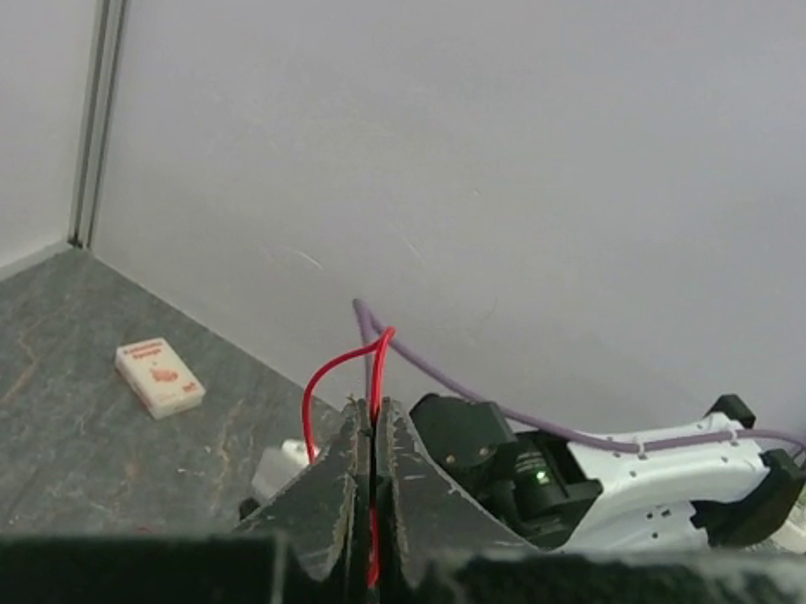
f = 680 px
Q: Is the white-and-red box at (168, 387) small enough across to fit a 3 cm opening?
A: No
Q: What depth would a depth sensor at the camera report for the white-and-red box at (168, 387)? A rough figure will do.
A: Approx. 85 cm
